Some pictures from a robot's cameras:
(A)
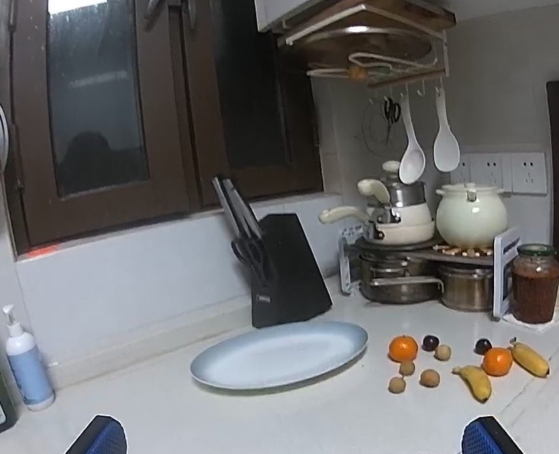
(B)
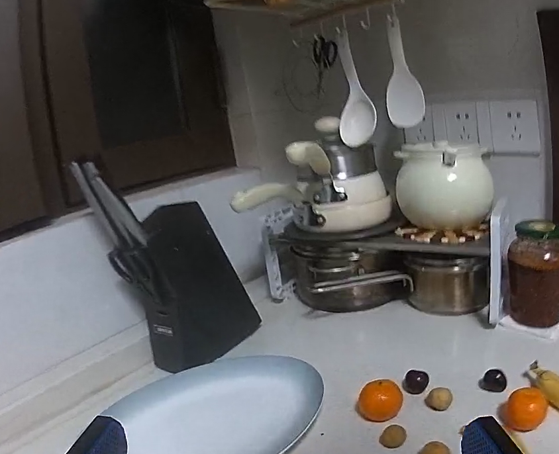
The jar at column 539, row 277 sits 477 millimetres from the camera.
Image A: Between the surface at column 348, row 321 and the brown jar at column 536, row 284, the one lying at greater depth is the surface at column 348, row 321.
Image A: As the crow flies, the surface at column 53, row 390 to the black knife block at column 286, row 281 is 512 millimetres.
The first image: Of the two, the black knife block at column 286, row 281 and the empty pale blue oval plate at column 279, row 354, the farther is the black knife block.
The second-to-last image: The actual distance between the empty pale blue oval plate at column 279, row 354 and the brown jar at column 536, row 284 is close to 501 millimetres.
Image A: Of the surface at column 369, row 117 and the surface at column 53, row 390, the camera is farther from the surface at column 369, row 117.
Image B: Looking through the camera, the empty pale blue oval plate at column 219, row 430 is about 412 millimetres away.
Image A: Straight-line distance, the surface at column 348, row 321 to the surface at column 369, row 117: 526 millimetres.
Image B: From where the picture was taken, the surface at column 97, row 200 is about 493 millimetres away.
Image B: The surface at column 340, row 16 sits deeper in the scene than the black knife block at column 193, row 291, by 106 millimetres.
